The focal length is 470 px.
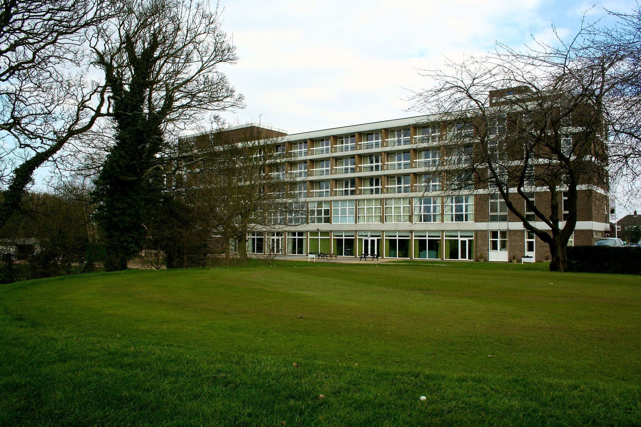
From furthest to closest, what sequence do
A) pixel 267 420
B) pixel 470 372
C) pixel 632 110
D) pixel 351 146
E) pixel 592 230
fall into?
pixel 351 146 → pixel 592 230 → pixel 632 110 → pixel 470 372 → pixel 267 420

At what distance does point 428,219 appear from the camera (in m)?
53.2

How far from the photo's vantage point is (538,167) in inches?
894

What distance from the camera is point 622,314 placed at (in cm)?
1014

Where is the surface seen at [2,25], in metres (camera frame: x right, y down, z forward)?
(-10.36, -6.14, 15.30)

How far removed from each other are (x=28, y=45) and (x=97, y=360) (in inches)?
601

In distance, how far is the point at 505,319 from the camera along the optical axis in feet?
31.0

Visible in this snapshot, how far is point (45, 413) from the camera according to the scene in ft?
13.7

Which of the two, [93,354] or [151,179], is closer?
[93,354]

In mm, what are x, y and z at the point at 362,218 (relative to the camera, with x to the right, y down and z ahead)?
(5278, 682, 58812)

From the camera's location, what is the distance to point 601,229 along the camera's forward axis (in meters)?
47.6

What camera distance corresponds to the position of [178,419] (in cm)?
409

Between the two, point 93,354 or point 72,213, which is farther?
point 72,213

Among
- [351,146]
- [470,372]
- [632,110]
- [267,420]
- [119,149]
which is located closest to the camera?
[267,420]

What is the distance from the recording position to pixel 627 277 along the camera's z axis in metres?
20.3

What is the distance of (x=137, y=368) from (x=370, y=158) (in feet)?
179

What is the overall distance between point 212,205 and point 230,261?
4173 mm

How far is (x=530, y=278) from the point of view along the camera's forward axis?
769 inches

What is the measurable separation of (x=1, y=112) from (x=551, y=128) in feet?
61.0

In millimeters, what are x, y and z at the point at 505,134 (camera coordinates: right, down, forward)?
(6320, -2708, 16062)

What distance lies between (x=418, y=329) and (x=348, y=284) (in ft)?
27.4

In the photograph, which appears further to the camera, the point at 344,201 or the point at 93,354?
the point at 344,201

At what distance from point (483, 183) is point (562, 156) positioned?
421 cm
